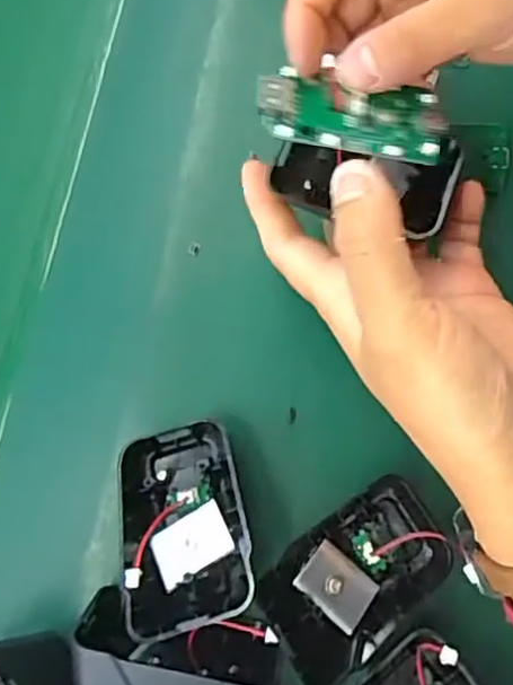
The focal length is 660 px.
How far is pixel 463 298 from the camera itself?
9.30 inches

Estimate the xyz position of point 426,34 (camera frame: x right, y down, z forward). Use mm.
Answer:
(55, -100, 194)

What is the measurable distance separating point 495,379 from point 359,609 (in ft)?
0.40

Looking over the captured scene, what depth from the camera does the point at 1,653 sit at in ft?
0.85

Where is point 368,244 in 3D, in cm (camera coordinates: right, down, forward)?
(3.2, -2.8, 18.2)

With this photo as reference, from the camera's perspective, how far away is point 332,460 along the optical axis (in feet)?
1.03

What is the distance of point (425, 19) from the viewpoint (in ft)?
0.63

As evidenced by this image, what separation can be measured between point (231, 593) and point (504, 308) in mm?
150

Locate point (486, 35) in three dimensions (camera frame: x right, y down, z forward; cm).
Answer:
(7.4, -9.9, 19.0)

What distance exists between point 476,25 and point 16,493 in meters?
0.27

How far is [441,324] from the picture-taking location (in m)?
0.19

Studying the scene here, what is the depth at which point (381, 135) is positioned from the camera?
214 mm

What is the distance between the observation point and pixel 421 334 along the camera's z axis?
184 millimetres

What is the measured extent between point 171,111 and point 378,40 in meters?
0.19

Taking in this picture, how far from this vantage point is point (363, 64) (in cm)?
21.0

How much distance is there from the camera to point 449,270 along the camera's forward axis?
0.25 metres
